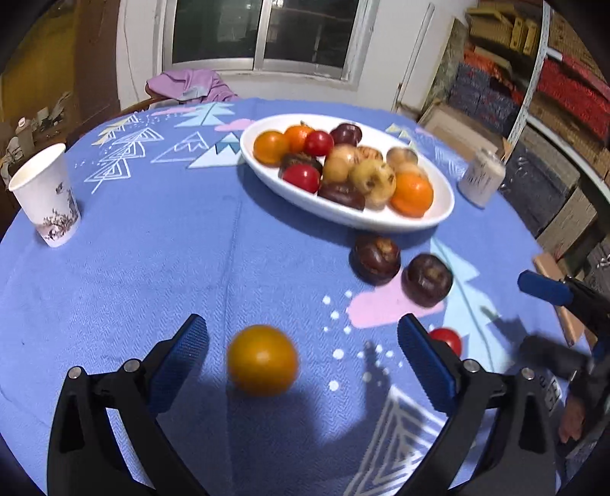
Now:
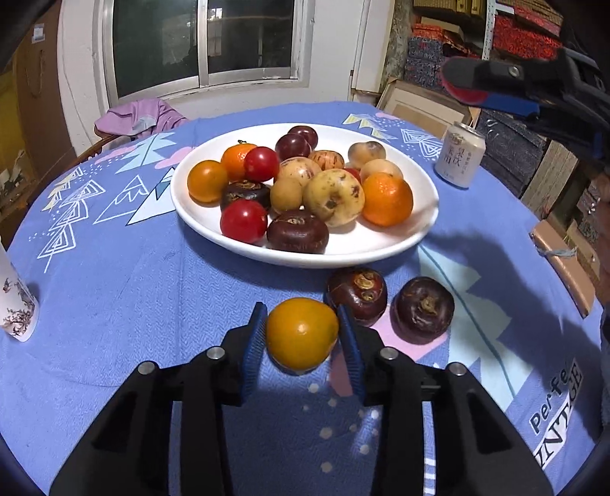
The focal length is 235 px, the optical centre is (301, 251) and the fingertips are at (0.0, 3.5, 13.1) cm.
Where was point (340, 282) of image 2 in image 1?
[366, 244]
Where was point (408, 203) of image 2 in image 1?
[429, 199]
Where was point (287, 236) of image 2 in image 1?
[334, 197]
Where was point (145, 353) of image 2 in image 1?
[195, 266]
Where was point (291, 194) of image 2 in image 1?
[340, 171]
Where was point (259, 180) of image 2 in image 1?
[315, 155]
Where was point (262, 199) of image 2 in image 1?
[316, 169]
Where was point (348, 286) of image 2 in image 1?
[372, 247]
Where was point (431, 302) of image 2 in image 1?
[435, 272]
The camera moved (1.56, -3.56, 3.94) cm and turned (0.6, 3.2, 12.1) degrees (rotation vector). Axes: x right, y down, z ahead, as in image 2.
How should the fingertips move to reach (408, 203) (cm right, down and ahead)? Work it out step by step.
In image 1: (429, 199)
Lens distortion: too large to triangulate
Depth ≈ 17.1 cm
Right of the camera ≈ 8.6 cm
Down from the camera ≈ -3.9 cm
From the fingertips = (right, down, depth) - fingertips = (8.6, -3.9, 17.1) - (0.0, 3.5, 13.1) = (8.6, -7.4, 4.0) cm
If I closed now, would that point be between the fingertips? no
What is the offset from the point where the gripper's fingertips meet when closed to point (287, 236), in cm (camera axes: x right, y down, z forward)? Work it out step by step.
In image 1: (334, 197)
Lens distortion: small
Corrected for the turn = (334, 197) rotated by (-0.6, -3.2, -12.1) degrees = (309, 196)
Shift in y = 196 - 236 = -40 px
Pixels from centre = 196 - 251 = -55 px
Depth = (focal length × move down - pixels from centre × move ahead) / shift = (235 × (-3.56) - (-55) × 3.94) / (-40) = (-836.6 - (-216.7)) / (-40) = -619.9 / (-40) = 15.5 cm
Right of the camera = (x - centre x) × depth / focal length = (287 - 301) × 15.5 / 235 = -0.9 cm
Down from the camera = (y - centre y) × depth / focal length = (236 - 251) × 15.5 / 235 = -1.0 cm
From the fingertips = (right, down, depth) - fingertips = (-0.9, -1.0, 15.5) - (0.0, 3.5, 13.1) = (-0.9, -4.5, 2.4) cm
If I closed now, would that point be between the fingertips? no
